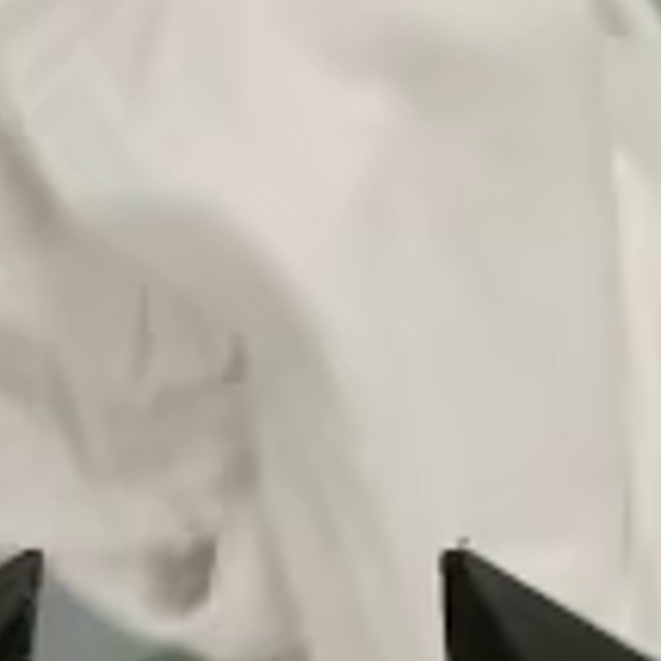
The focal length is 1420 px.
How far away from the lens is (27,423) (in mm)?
355

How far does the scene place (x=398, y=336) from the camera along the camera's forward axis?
0.353 m

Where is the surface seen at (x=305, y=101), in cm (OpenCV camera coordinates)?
(-0.7, -6.0, 37.0)

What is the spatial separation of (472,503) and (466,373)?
0.033 meters

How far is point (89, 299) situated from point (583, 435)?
128mm

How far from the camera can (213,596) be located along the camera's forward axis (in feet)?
1.107

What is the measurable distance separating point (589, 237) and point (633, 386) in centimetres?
4.0

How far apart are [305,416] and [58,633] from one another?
7.9 cm

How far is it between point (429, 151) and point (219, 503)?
107 millimetres

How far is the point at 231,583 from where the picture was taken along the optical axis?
0.338 m

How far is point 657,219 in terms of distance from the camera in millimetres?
372

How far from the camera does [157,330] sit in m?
0.359

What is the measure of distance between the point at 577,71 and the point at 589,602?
0.139m

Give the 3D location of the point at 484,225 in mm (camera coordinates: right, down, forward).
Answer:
(39, -27, 367)

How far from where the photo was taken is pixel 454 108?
1.227 feet

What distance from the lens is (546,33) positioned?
380 millimetres

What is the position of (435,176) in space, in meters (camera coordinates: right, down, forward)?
(0.027, -0.040, 0.370)

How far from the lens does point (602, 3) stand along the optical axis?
1.284 ft
